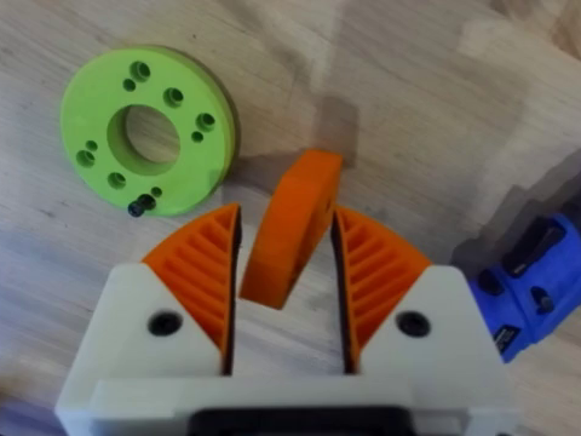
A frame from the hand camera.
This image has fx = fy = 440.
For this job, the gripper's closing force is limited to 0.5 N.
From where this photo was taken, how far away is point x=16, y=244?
288mm, roughly.
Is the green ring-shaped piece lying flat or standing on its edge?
The green ring-shaped piece is lying flat.
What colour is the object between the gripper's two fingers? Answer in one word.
Orange
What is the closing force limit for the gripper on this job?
The closing force limit is 0.5 N.
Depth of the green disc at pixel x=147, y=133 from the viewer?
Around 249mm.
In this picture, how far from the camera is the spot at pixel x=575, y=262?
Close to 234mm.
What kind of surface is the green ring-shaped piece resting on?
It is resting on a wooden surface.
